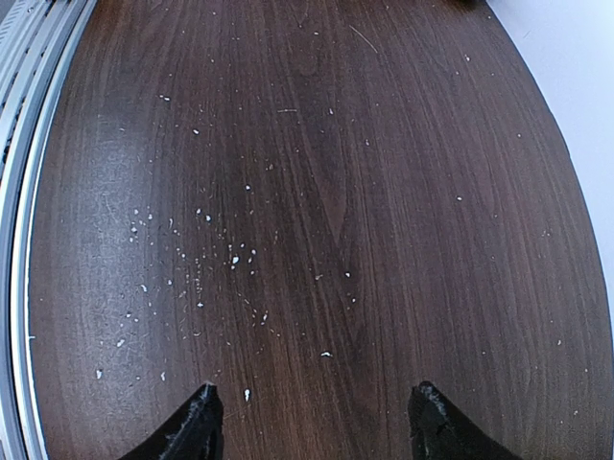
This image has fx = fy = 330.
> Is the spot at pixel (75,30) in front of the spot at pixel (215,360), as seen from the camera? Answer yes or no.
No
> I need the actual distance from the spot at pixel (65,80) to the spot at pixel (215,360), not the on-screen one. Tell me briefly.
0.320 meters or so.
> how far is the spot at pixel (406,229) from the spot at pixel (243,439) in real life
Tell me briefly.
~0.226 meters
